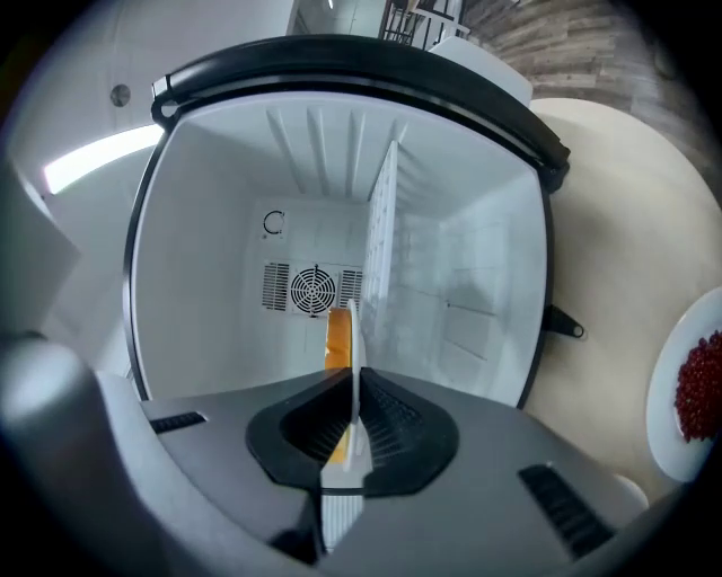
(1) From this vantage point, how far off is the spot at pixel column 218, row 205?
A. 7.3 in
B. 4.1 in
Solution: A
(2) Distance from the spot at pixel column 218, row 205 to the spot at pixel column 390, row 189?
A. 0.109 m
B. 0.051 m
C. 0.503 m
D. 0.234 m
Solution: D
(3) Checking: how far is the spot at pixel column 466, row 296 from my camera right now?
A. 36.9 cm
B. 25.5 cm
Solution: B
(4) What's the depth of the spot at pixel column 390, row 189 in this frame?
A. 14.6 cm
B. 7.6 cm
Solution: A
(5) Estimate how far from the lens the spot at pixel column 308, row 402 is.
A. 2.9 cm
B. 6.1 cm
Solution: B
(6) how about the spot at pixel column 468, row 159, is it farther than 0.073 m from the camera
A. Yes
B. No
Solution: A
